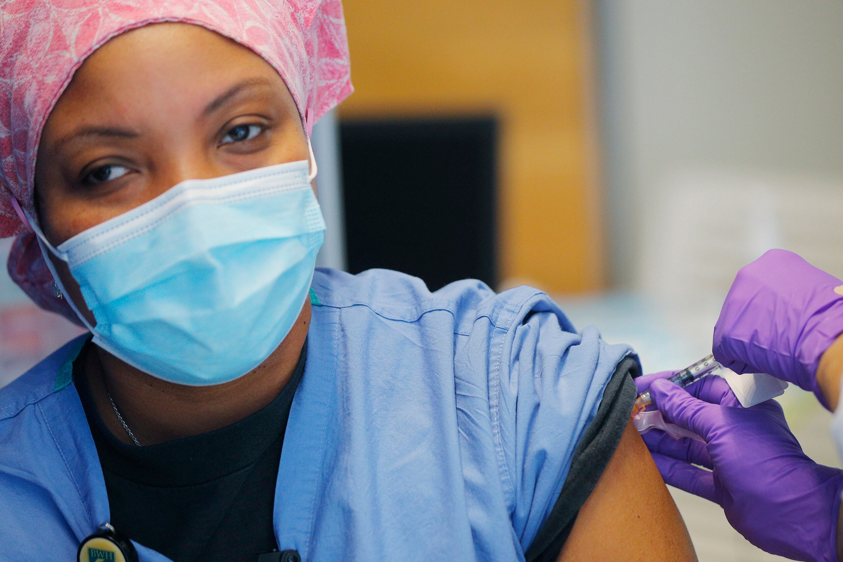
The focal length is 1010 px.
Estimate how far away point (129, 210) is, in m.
0.55
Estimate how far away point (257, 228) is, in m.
0.56
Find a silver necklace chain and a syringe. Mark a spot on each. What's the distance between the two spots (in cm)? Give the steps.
Silver necklace chain: pixel (122, 420), depth ≈ 63.4 cm
Syringe: pixel (680, 379), depth ≈ 62.6 cm
Difference in the image plane ≈ 35.0 cm
Depth difference = 63.4 - 62.6 = 0.8 cm
Total distance = √(difference in the image plane² + depth difference²) = √(35.0² + 0.8²) = 35.0 cm
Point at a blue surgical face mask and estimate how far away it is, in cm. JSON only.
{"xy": [202, 273], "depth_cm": 54.0}
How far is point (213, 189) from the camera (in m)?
0.55
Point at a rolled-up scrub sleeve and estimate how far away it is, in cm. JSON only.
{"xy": [554, 418], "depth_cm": 56.4}
